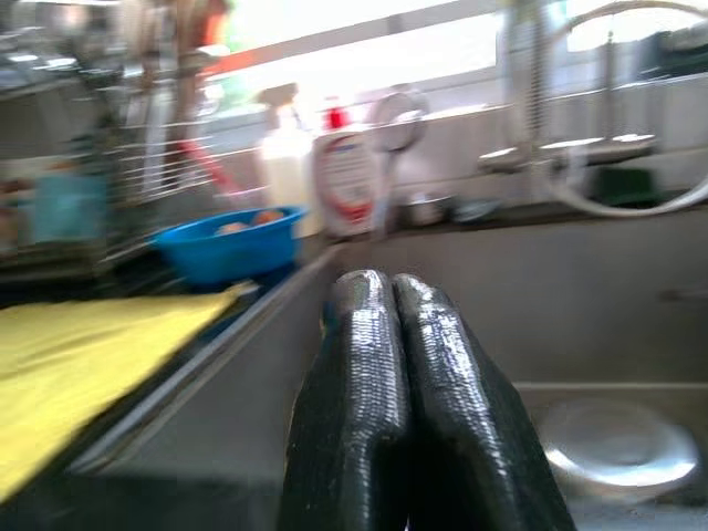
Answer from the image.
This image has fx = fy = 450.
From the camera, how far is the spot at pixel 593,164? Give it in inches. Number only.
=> 19.5
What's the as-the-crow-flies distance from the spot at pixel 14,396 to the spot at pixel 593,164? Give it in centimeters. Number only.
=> 56.9
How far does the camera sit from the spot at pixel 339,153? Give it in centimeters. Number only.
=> 56.2
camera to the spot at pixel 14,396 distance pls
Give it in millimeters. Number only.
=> 281
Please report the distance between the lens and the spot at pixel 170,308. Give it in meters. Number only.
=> 0.408
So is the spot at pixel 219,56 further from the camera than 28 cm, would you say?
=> yes
